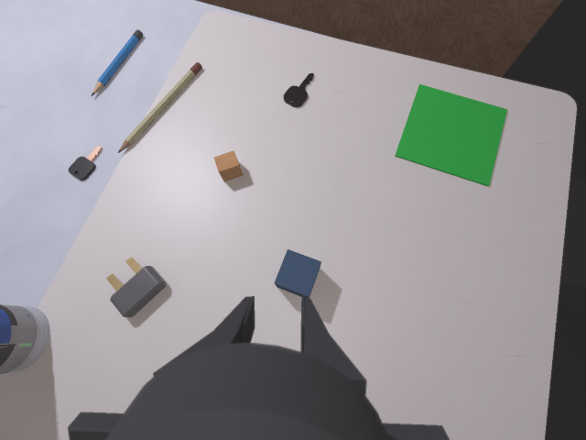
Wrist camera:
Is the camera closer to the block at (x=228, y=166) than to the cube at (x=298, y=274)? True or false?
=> False.
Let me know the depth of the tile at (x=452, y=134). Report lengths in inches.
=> 13.4
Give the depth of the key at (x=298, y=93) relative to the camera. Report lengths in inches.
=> 14.2
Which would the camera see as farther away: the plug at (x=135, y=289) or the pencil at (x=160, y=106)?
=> pencil
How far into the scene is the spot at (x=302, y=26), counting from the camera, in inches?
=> 26.2
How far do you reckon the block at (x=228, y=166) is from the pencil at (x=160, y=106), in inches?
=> 4.7
